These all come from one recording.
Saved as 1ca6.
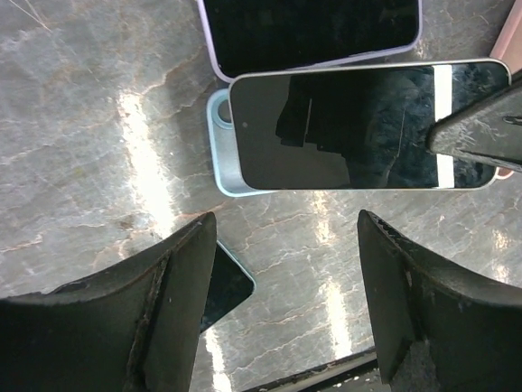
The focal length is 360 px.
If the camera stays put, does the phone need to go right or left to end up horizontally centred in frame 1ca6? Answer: left
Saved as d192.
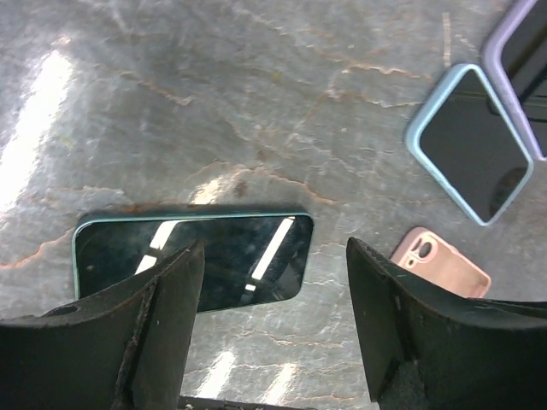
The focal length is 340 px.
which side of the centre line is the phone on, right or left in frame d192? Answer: right
